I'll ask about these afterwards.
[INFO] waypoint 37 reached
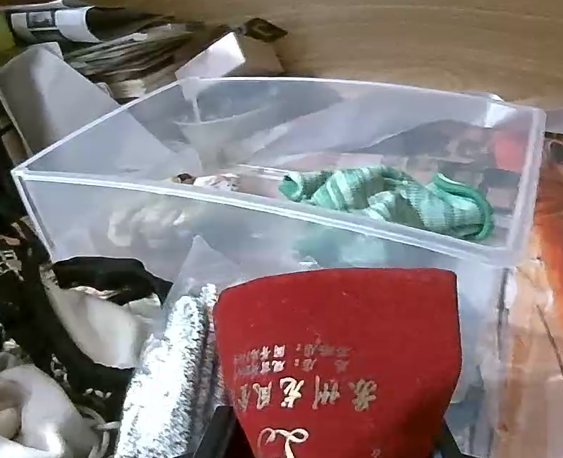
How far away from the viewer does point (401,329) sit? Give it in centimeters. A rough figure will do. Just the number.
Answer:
9
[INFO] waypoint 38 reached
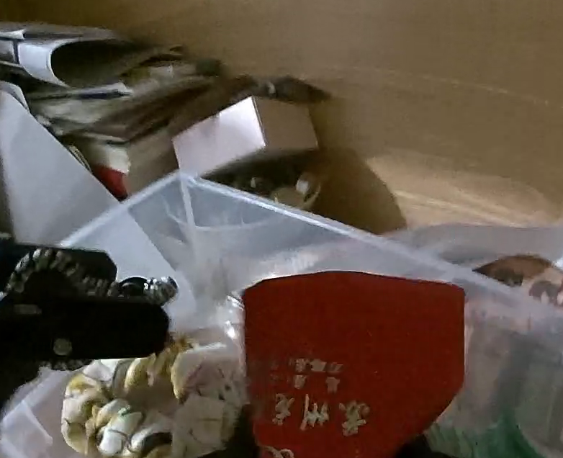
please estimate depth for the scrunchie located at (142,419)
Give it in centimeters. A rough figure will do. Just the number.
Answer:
16
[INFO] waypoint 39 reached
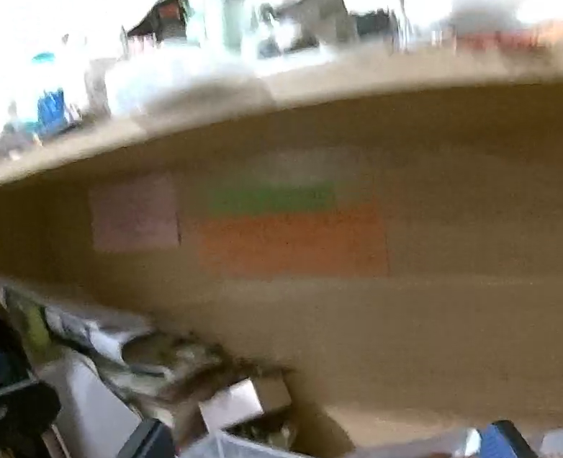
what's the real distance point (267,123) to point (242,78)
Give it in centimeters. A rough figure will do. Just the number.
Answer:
5
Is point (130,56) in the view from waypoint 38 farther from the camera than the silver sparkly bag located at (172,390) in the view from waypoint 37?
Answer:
Yes
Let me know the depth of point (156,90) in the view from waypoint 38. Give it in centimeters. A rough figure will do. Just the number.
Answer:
28
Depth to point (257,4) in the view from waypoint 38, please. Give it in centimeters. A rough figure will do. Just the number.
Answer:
30
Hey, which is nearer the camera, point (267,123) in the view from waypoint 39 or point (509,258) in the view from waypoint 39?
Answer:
point (267,123) in the view from waypoint 39
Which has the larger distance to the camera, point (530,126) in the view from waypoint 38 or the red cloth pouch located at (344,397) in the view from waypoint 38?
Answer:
point (530,126) in the view from waypoint 38
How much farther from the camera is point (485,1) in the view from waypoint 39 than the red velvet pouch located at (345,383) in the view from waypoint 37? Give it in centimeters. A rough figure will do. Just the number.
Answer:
11
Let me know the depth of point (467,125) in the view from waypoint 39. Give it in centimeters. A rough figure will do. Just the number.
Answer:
32
